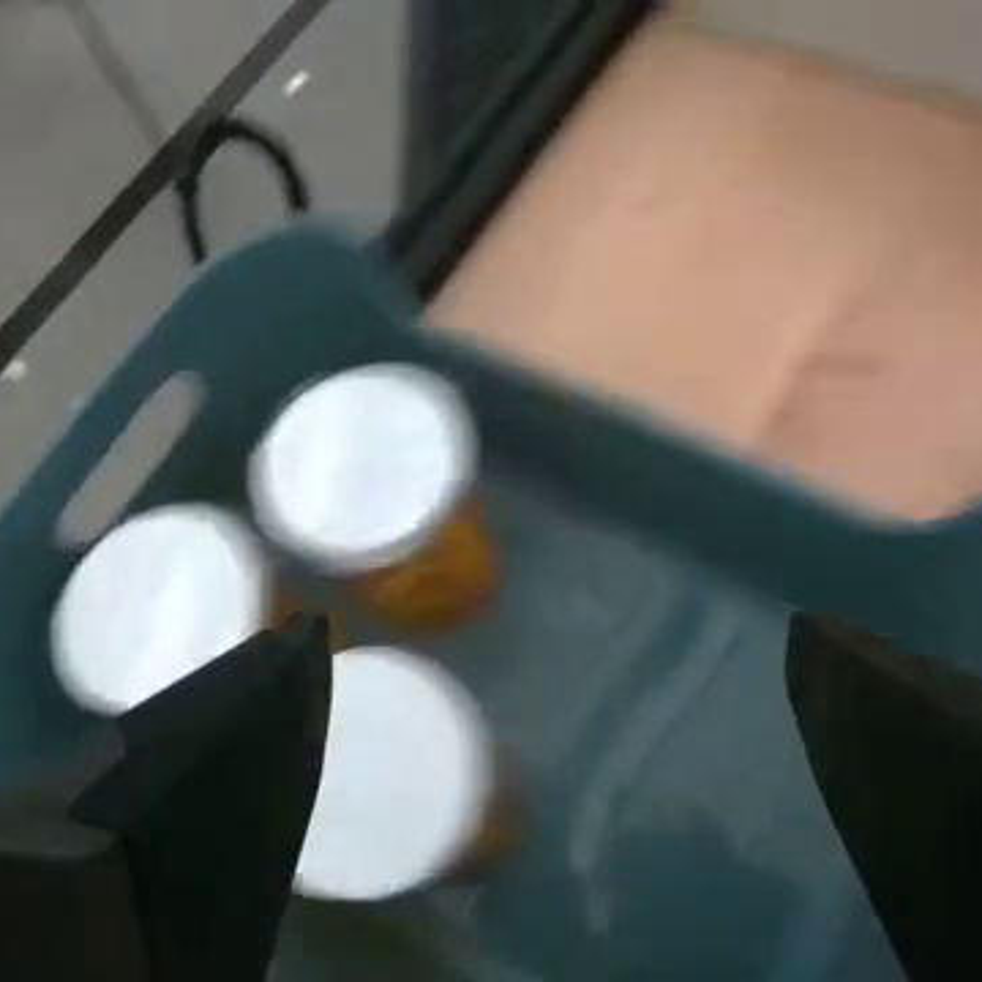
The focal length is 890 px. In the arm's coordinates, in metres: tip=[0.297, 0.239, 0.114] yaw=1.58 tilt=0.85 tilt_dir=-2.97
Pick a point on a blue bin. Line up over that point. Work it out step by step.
Blue bin: at (915, 590)
Going straight down, the gripper lands at: (618, 805)
Error right in the picture: about 0.067 m
Error up in the picture: about 0.036 m
Picture right, in the arm's axes = (cos(yaw), sin(yaw)) = (cos(1.58), sin(1.58)) = (-0.009, 1.000)
Picture up, in the arm's axes = (-sin(yaw), cos(yaw)) = (-1.000, -0.009)
Move = error right * picture right + error up * picture up = 0.067 * (-0.009, 1.000) + 0.036 * (-1.000, -0.009) = (-0.037, 0.067) m
Goal = tip + move = (0.297, 0.239) + (-0.037, 0.067) = (0.260, 0.306) m
Length of the move = sqrt((-0.037)^2 + 0.067^2) = 0.077 m
Lined up already (within 0.02 m)? 0.077 >= 0.02, so no
